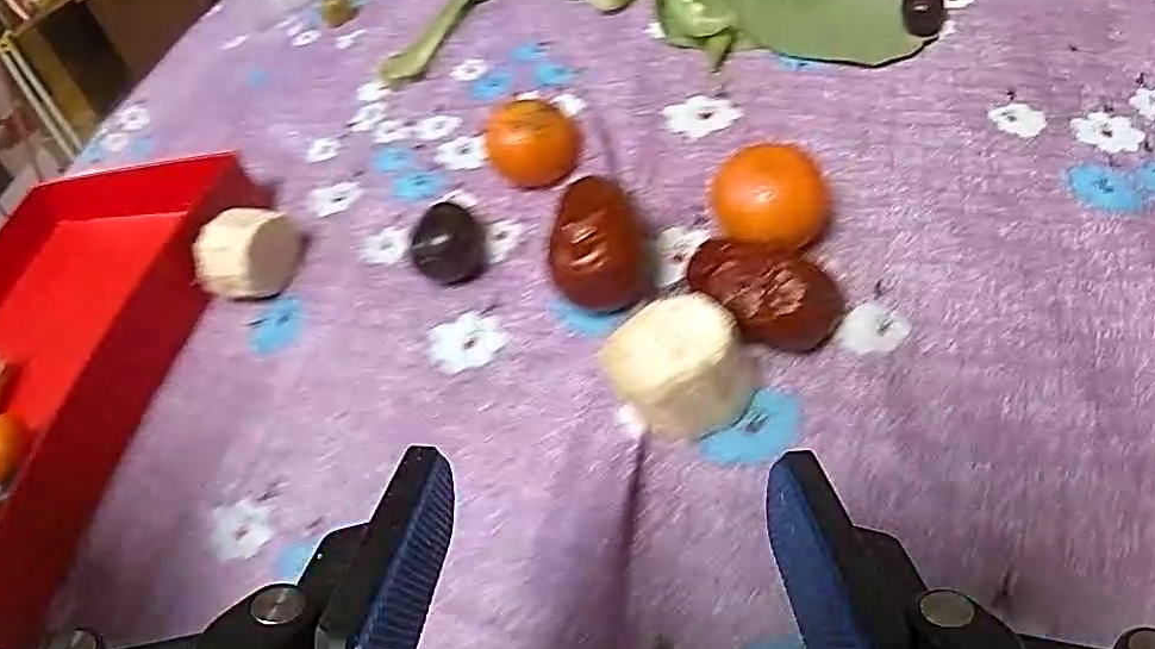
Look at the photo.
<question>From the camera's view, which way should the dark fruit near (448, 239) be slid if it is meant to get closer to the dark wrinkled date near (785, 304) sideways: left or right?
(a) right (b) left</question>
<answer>(a) right</answer>
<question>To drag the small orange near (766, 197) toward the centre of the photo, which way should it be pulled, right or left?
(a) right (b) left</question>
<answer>(b) left</answer>
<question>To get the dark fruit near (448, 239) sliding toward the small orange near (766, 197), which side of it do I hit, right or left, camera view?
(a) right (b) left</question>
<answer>(b) left</answer>
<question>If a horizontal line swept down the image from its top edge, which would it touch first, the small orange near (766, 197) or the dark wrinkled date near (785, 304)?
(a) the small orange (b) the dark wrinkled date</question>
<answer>(a) the small orange</answer>
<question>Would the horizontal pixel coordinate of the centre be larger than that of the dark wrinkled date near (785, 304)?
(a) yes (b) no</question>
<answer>(b) no</answer>
